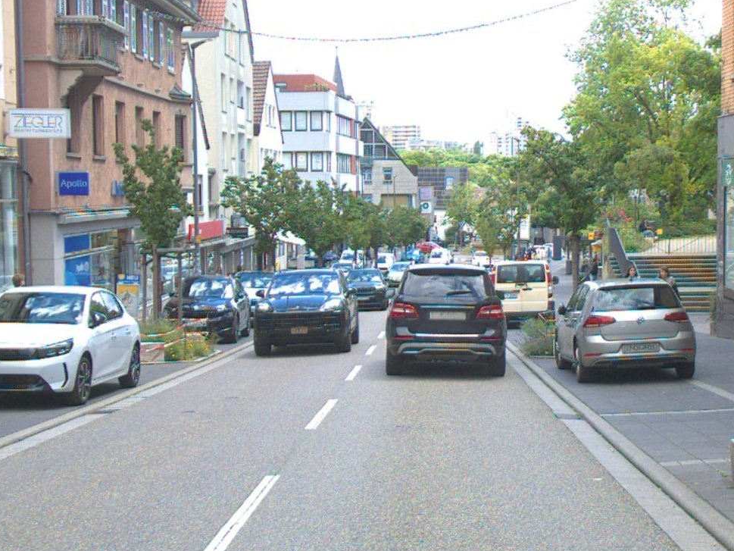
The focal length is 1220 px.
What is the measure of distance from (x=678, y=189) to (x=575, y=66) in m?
11.6

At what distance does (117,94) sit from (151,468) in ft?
88.6

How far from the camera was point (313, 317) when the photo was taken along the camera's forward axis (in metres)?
25.2

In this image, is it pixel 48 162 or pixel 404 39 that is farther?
pixel 48 162

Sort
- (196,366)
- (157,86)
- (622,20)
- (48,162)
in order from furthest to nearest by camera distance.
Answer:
(622,20) > (157,86) > (48,162) > (196,366)

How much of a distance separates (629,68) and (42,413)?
54.8m

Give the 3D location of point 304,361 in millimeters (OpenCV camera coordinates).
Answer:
(-1202, 1601, 23894)

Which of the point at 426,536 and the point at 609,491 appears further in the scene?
the point at 609,491

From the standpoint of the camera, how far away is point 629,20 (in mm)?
69336

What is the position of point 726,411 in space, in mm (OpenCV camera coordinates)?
(4118, 1495, 13755)

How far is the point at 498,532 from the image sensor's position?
7616 millimetres

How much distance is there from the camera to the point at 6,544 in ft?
25.2

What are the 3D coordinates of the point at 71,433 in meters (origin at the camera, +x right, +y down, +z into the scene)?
(-3.22, 1.65, 13.68)

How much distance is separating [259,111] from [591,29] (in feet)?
66.1

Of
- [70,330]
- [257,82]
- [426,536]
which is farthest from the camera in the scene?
[257,82]

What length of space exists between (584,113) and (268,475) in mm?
59126

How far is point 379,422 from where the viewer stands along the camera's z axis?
13530 mm

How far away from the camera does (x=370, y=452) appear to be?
36.7ft

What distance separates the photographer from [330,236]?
2349 inches

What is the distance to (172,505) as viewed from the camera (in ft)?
29.1

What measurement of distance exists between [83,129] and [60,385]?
59.5 feet

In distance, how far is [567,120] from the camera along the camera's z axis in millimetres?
67891

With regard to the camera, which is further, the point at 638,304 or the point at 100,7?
the point at 100,7
